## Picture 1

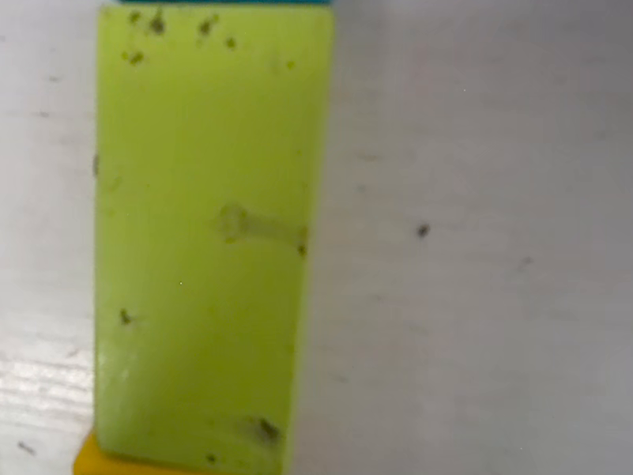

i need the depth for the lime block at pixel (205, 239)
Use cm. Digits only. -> 7.0
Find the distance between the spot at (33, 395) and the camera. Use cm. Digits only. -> 8.9
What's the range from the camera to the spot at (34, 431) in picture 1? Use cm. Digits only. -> 9.1
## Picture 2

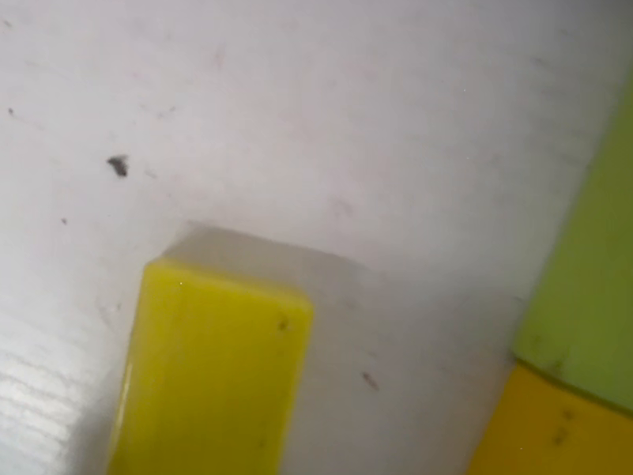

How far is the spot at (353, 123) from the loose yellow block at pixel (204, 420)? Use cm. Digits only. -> 5.6
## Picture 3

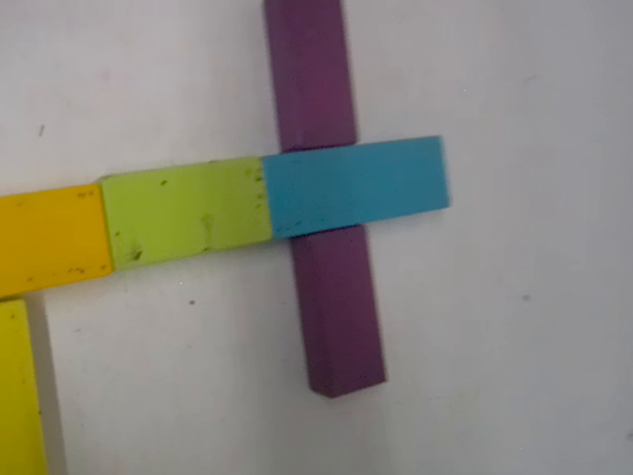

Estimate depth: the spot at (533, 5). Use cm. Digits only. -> 34.3
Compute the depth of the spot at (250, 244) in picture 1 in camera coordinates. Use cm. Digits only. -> 7.1
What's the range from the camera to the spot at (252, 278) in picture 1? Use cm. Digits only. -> 7.2
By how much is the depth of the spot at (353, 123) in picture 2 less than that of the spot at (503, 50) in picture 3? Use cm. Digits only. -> 22.4
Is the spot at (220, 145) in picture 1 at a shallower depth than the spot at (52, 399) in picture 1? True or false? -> True.
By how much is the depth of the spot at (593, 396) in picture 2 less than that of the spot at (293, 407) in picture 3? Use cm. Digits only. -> 13.1
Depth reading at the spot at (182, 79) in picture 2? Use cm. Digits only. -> 9.5
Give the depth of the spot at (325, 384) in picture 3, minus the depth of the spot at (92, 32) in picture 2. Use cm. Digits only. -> 13.3
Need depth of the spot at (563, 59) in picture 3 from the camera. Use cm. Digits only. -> 35.6
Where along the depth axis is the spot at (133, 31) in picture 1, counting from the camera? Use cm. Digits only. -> 6.3
